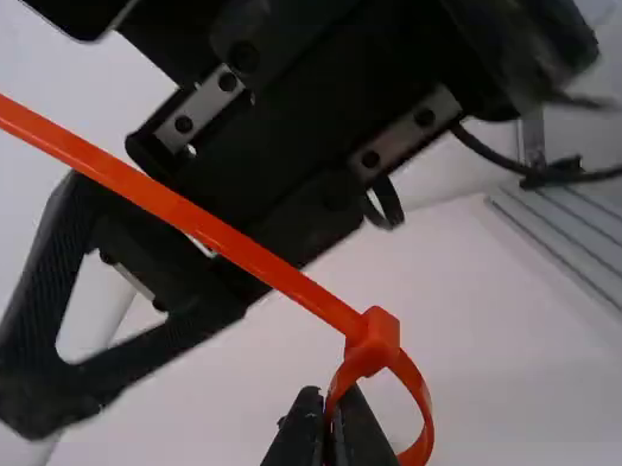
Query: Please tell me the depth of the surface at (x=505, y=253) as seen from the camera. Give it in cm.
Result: Estimated at 67.4 cm.
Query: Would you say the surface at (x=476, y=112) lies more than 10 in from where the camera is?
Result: no
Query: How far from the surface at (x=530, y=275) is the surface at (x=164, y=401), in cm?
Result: ~50.2 cm
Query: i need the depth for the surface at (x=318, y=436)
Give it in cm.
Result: Around 7.0 cm.
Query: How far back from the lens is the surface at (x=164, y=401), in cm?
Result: Depth: 58.0 cm.
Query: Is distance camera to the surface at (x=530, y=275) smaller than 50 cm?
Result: no
